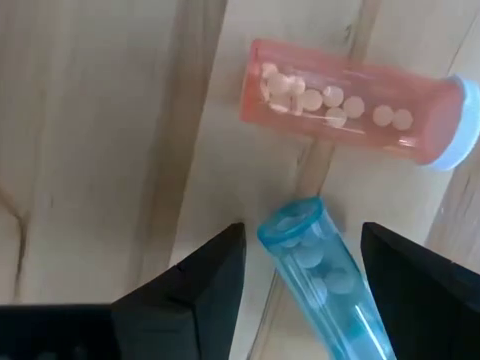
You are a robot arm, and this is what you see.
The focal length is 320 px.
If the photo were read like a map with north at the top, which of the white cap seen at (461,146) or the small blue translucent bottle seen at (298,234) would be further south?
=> the small blue translucent bottle
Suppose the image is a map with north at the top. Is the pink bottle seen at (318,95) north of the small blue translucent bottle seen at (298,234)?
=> yes
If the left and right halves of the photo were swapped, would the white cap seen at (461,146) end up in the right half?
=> no
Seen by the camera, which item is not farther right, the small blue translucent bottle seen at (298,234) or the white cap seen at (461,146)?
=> the small blue translucent bottle
